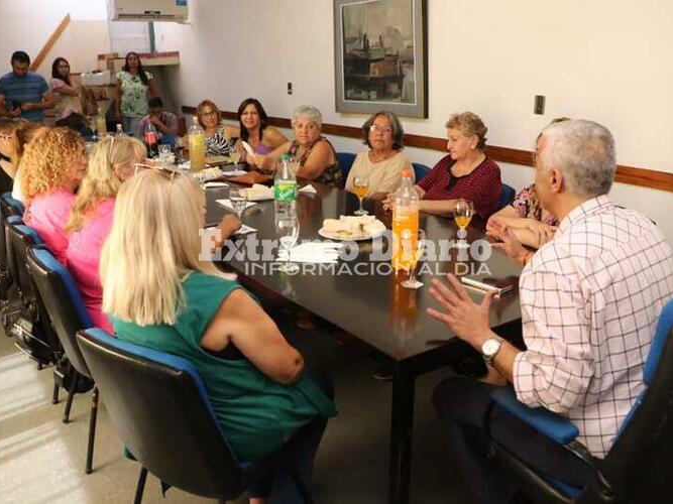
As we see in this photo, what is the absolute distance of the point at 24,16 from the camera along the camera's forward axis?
23.2 feet

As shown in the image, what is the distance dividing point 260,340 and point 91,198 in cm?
120

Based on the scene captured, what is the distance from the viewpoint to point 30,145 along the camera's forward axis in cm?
266

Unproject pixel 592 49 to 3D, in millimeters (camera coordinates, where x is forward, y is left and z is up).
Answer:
(2972, -1272, 1004)

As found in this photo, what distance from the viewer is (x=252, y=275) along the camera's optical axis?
74.8 inches

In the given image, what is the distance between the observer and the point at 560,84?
3159mm

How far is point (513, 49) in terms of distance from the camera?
3369 millimetres

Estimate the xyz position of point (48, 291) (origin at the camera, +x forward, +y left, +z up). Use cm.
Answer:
(188, 89, -12)

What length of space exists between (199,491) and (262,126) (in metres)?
3.54

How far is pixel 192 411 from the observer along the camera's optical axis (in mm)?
1255

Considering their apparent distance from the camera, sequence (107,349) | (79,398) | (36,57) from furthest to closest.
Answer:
(36,57) > (79,398) > (107,349)

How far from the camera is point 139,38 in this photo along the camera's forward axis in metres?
7.85

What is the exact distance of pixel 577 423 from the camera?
137cm

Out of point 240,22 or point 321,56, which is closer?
point 321,56

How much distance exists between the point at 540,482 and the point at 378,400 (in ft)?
4.16

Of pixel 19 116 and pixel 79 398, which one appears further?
pixel 19 116

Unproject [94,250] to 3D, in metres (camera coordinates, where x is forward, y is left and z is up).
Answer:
(2.13, 0.85, 0.01)

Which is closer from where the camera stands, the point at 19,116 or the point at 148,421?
the point at 148,421

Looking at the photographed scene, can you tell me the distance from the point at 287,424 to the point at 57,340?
1250mm

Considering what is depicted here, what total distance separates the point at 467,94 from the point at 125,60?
481 centimetres

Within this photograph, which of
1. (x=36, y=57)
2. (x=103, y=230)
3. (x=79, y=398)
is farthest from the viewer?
(x=36, y=57)

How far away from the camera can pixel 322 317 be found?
5.15 ft

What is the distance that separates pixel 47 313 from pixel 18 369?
1.08 meters
